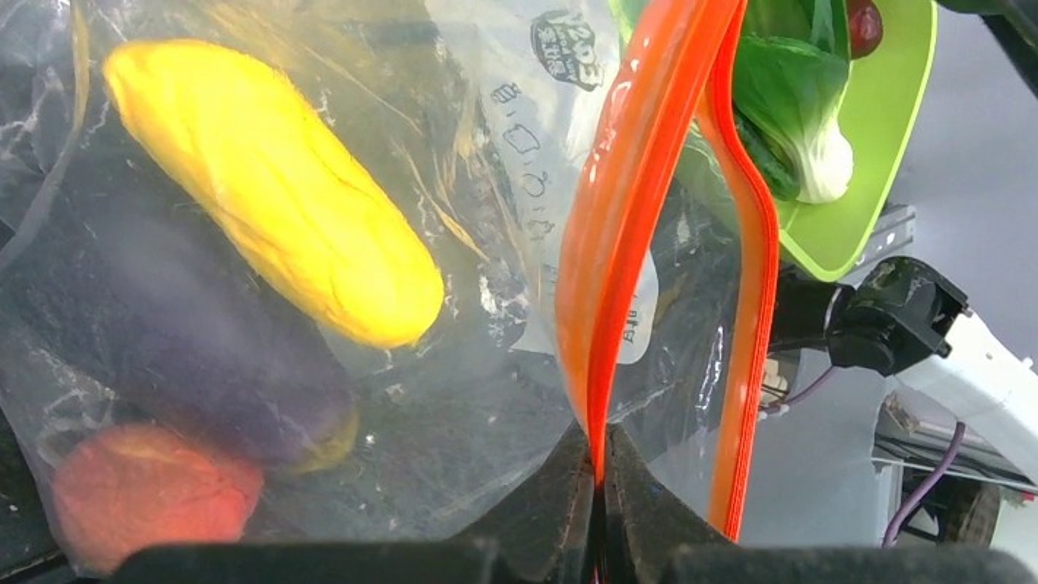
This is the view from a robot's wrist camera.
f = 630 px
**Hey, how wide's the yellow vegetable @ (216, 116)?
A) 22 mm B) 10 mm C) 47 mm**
C) 47 mm

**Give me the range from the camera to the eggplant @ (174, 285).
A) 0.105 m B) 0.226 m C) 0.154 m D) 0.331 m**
B) 0.226 m

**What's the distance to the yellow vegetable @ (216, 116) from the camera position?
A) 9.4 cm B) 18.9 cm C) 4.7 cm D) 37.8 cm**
B) 18.9 cm

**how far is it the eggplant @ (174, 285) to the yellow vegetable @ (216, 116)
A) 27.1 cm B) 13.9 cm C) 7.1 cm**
C) 7.1 cm

